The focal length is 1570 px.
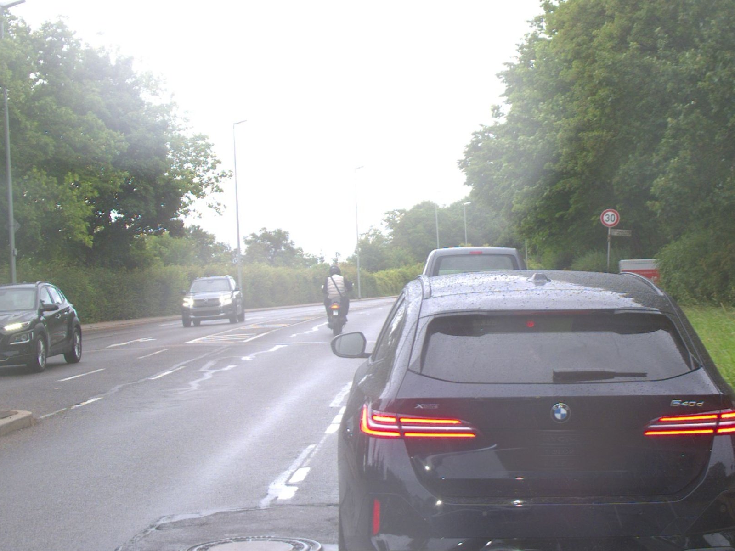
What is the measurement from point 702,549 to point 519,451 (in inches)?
31.2

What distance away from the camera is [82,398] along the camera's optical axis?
19529 millimetres

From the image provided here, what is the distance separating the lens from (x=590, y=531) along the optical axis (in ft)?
19.9

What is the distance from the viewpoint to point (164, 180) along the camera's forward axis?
216ft

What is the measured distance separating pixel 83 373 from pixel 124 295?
40.1 m

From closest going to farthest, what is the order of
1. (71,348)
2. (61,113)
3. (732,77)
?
(732,77)
(71,348)
(61,113)

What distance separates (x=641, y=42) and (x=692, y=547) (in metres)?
27.6

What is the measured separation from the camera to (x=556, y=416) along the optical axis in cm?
613

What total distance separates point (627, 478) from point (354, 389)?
111cm

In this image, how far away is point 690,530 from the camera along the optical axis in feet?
19.9

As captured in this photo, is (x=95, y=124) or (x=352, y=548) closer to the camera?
(x=352, y=548)

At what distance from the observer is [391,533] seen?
20.1ft

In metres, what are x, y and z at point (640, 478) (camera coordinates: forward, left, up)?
(6.09, -1.06, -0.78)

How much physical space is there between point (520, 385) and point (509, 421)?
0.15 m

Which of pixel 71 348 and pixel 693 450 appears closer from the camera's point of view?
pixel 693 450

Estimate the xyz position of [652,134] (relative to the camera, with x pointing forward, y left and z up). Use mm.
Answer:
(32285, -5850, 2883)

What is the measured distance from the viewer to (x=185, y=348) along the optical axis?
31.8 m

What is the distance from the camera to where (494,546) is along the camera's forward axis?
20.0ft

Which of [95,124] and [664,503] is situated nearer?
[664,503]

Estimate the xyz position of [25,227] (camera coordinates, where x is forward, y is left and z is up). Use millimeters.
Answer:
(47996, 10399, 1446)

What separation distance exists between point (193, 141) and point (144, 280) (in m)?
7.03

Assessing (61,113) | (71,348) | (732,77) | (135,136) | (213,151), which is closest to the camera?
(732,77)

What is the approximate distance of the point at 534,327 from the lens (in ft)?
20.3
